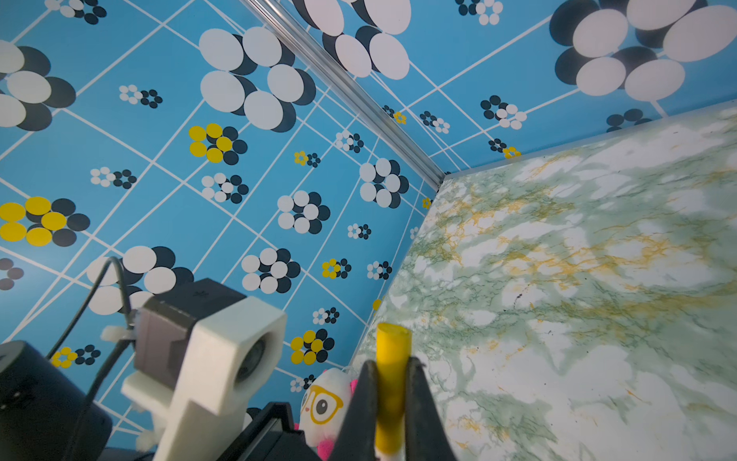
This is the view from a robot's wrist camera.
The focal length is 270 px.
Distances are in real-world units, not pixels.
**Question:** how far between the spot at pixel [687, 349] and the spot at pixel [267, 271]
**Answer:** ~60.9 centimeters

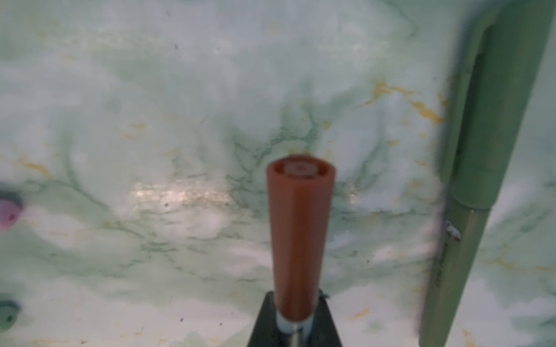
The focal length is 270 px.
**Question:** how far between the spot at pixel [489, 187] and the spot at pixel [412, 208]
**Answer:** ~2.4 centimeters

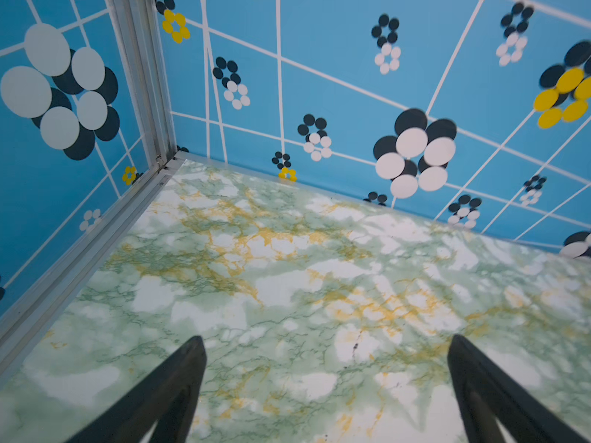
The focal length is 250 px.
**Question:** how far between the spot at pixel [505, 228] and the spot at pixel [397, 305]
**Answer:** ~37.7 centimeters

